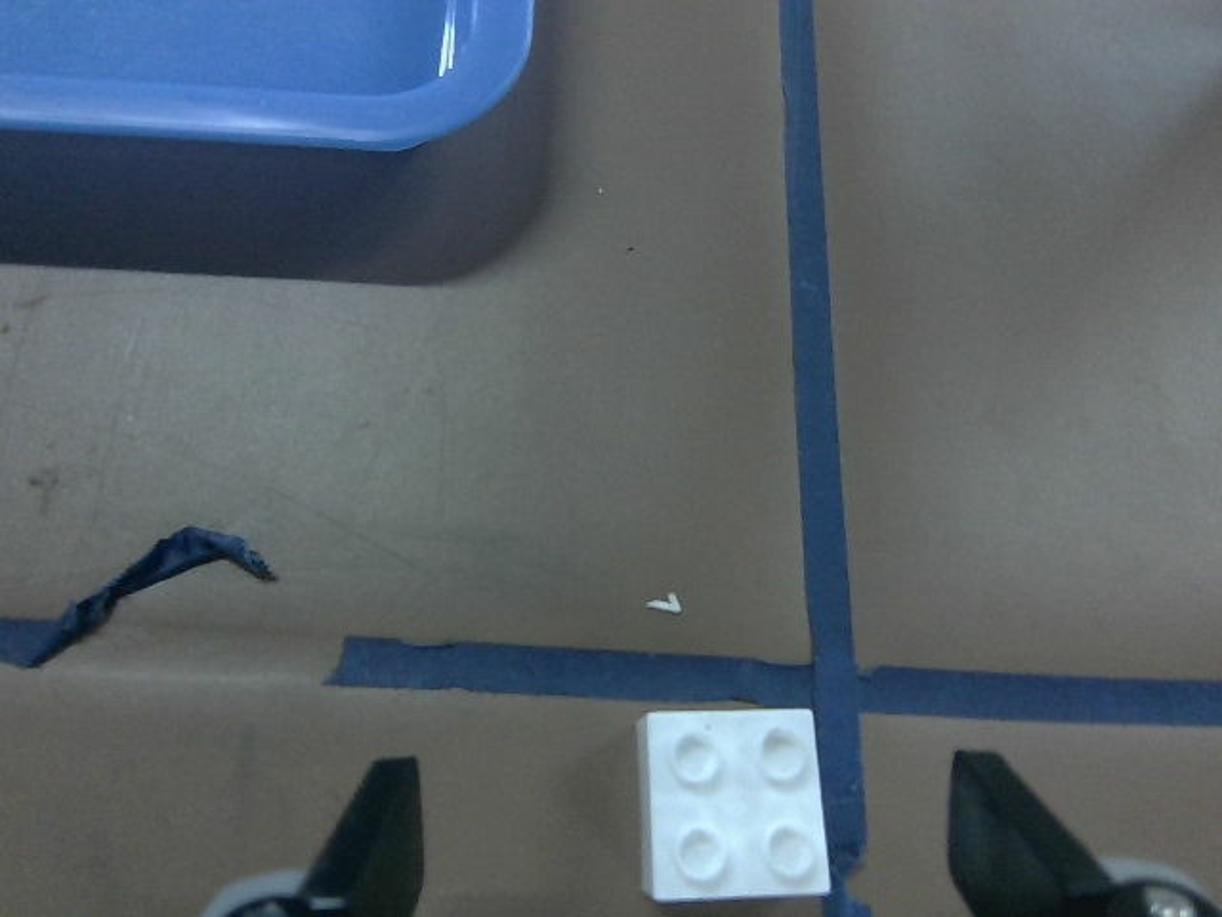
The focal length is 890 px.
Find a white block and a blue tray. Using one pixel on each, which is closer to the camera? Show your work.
White block: at (732, 803), depth ≈ 16.1 cm
Blue tray: at (371, 75), depth ≈ 23.6 cm
Depths: 16.1 < 23.6
Closer: white block
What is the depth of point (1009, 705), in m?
0.194
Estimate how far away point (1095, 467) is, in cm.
21.8
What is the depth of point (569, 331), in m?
0.216
